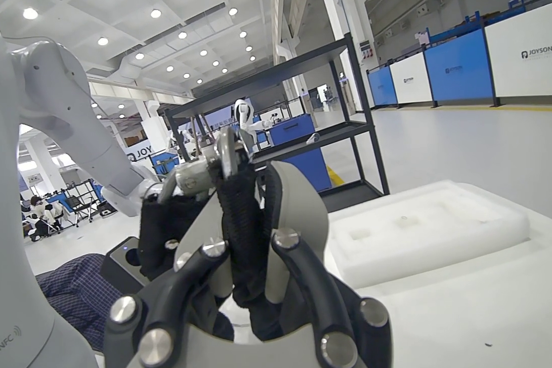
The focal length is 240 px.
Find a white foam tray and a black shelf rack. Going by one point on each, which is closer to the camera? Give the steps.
White foam tray: pixel (439, 225), depth ≈ 41.0 cm
Black shelf rack: pixel (347, 195), depth ≈ 121.5 cm
Depths: 41.0 < 121.5
Closer: white foam tray
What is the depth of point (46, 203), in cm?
454.2
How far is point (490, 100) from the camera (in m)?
2.939
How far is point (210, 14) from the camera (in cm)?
606.5
